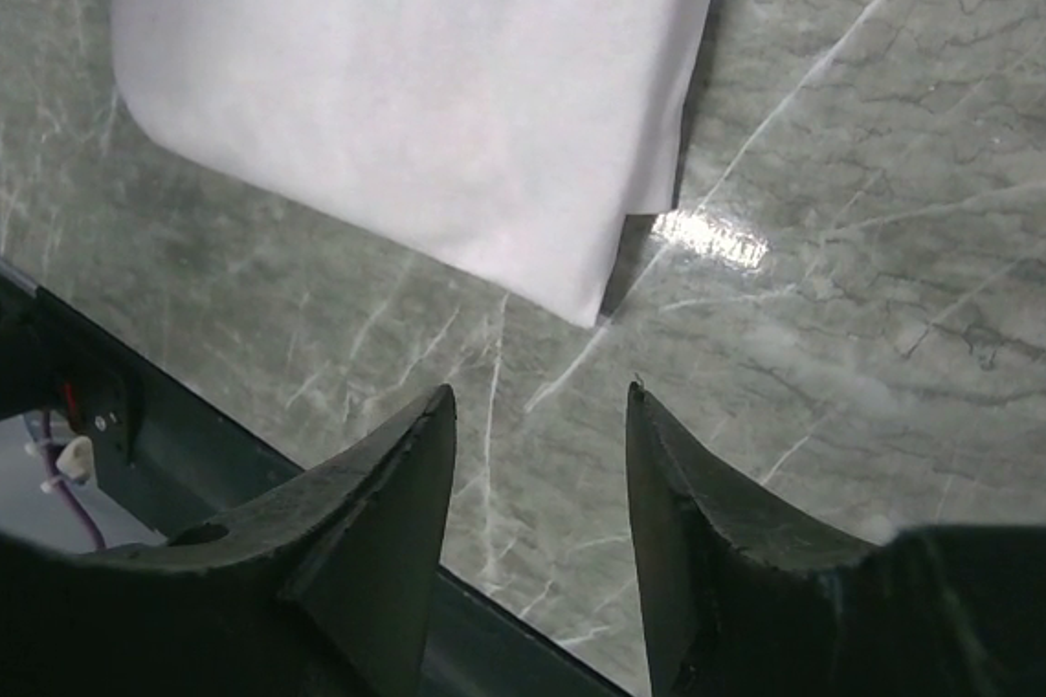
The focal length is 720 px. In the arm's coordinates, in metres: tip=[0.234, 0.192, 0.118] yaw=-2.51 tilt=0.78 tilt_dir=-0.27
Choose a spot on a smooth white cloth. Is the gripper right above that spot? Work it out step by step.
Smooth white cloth: pixel (448, 63)
Spot straight below the gripper: (720, 291)
Error right in the image ≈ -0.094 m
Error up in the image ≈ 0.073 m
Image right, in the arm's axes = (cos(yaw), sin(yaw)) = (cos(-2.51), sin(-2.51)) = (-0.807, -0.590)
Image up, in the arm's axes = (-sin(yaw), cos(yaw)) = (0.590, -0.807)
Move = error right × image right + error up × image up = -0.094 × (-0.807, -0.590) + 0.073 × (0.590, -0.807) = (0.119, -0.003) m
New position = tip + move = (0.234, 0.192) + (0.119, -0.003) = (0.353, 0.189) m
Distance to move = √(0.119² + (-0.003)²) = 0.119 m
Lined up (within 0.02 m)? 0.119 ≥ 0.02, so no
